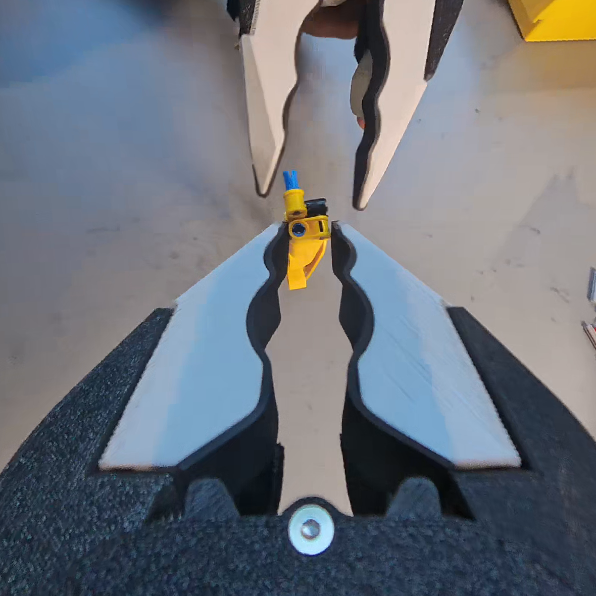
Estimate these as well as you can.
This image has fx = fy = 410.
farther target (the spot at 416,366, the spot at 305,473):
spot at 305,473
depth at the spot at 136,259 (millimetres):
219
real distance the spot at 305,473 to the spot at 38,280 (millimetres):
165
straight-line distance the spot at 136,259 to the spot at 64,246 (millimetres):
35
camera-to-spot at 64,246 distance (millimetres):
214
